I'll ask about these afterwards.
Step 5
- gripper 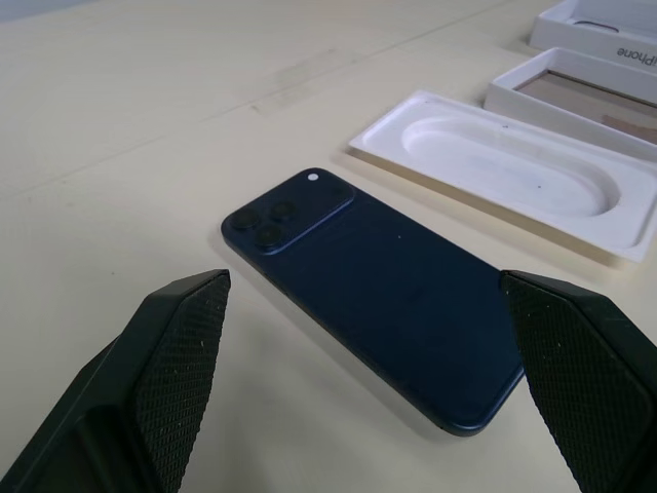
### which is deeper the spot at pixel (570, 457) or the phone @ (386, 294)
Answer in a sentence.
The phone @ (386, 294) is further away.

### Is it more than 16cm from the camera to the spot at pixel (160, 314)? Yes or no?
no

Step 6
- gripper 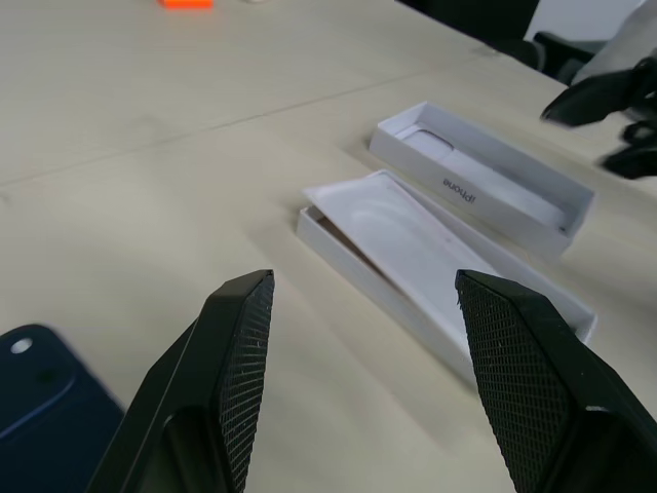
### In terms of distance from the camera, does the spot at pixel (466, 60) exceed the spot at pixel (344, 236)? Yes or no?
yes

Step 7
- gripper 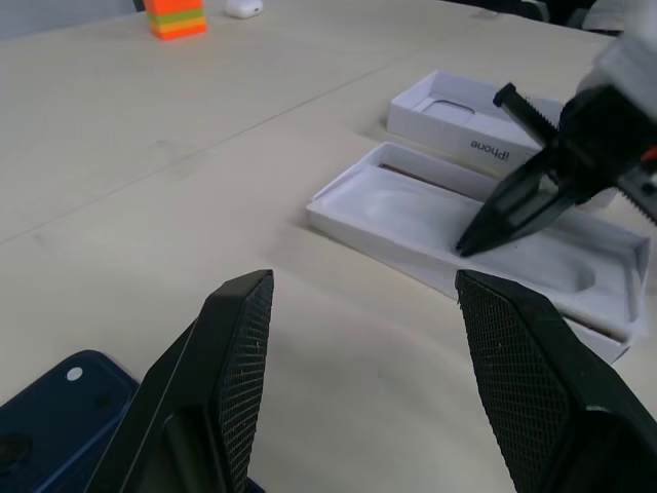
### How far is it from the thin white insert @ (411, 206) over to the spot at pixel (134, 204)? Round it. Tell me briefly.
~17cm

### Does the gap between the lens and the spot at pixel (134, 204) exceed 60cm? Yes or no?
no

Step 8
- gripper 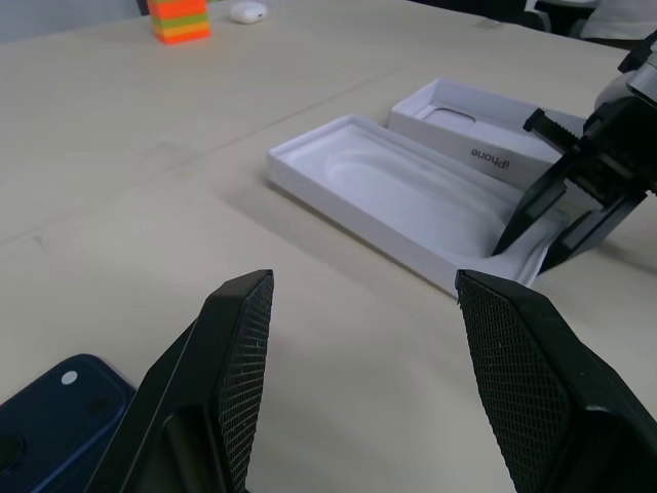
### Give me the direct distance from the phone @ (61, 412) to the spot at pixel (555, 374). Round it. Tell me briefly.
Looks like 17cm.

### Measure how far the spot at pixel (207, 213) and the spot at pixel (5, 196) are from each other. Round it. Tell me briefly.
About 13cm.

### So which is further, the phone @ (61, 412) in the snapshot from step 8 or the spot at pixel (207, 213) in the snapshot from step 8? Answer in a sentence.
The spot at pixel (207, 213) in the snapshot from step 8 sits farther back.

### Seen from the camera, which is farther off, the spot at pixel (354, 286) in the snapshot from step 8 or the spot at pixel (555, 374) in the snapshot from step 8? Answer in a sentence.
The spot at pixel (354, 286) in the snapshot from step 8, it's more distant.

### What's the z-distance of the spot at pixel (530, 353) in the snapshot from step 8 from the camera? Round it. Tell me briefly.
Roughly 7cm from the viewpoint.

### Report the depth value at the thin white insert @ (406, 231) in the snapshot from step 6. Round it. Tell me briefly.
Around 28cm.

